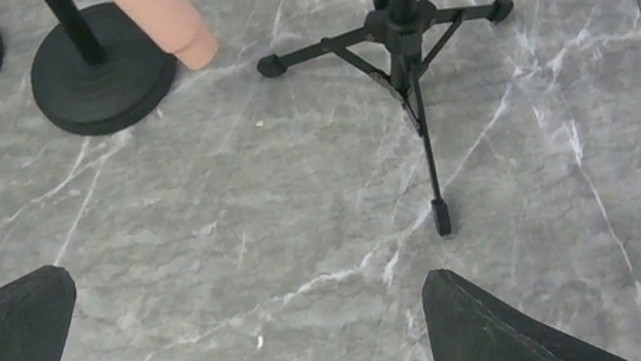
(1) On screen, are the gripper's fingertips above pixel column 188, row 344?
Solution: Yes.
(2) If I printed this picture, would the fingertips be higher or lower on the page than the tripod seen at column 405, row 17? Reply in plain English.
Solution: In the picture, the fingertips appear lower than the tripod seen at column 405, row 17.
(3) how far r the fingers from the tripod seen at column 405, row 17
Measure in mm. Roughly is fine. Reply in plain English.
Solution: It measures 238 mm.
